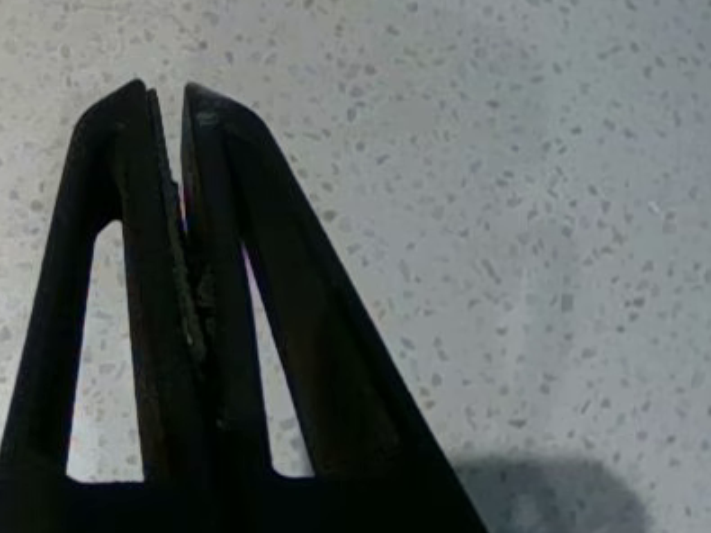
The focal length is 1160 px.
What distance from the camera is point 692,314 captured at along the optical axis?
0.346 m

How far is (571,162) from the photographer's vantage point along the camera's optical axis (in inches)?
13.84

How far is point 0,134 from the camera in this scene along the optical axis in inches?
12.43

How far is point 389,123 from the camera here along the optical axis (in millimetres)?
343

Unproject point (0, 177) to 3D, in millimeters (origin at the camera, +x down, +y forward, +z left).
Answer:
(-24, 312, 99)

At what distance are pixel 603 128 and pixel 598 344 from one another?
64 millimetres

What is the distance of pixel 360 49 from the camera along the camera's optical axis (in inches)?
13.68

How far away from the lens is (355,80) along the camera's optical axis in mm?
345

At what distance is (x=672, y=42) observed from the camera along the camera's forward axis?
0.369 metres

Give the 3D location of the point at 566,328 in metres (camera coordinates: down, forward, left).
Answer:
(0.016, 0.337, -0.054)

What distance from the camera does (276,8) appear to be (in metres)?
0.345

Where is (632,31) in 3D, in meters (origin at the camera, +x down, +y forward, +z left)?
(-0.071, 0.368, -0.079)

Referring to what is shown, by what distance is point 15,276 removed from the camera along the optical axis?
303mm
